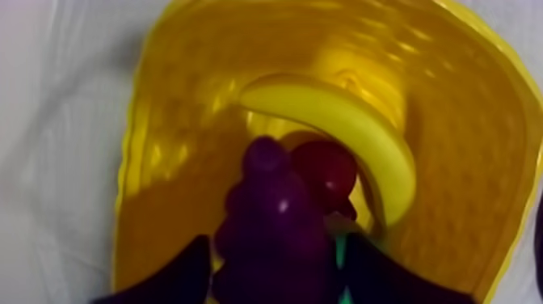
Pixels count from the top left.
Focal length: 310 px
1. Please verify whether the lens is less than 0.1 metres from the surface at [13, 267].
no
2. Please verify whether the lens is less than 0.11 metres from the surface at [26, 112].
no
3. Please verify whether the lens is less than 0.1 metres from the surface at [44, 34].
no
